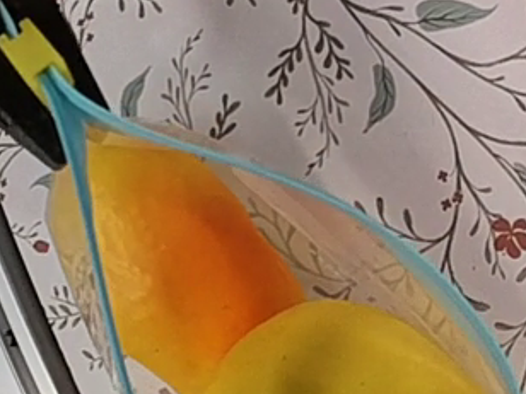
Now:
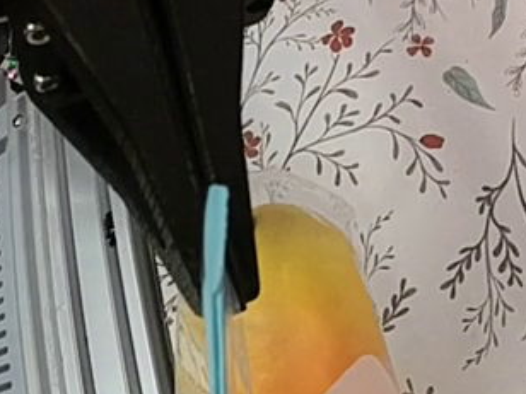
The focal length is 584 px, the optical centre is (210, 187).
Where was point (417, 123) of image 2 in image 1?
out of view
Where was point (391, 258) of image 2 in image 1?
[208, 76]
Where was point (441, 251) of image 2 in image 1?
[259, 59]
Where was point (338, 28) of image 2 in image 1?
out of view
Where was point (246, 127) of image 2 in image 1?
out of view
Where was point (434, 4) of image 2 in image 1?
out of view
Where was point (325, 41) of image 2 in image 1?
out of view
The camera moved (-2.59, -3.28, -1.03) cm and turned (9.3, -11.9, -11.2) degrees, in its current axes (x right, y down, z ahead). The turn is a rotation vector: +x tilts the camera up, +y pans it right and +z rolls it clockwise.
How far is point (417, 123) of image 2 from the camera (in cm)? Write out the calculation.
In image 1: out of view, so can't triangulate
Depth ~ 26.4 cm
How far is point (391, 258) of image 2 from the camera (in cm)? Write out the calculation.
In image 1: (208, 76)
Lens distortion: too large to triangulate
Depth ~ 24.7 cm
